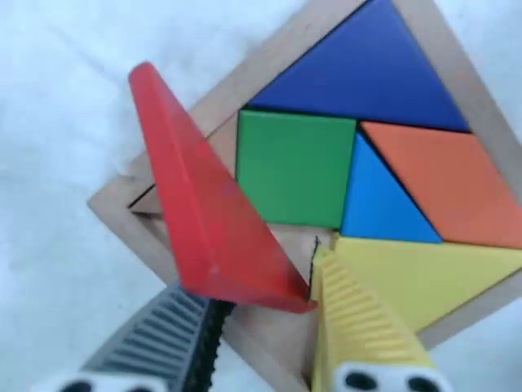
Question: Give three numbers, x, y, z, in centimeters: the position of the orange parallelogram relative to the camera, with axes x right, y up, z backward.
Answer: (5.5, 0.5, -11.3)

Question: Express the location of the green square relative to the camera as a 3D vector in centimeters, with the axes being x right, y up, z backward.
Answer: (1.0, 0.9, -11.4)

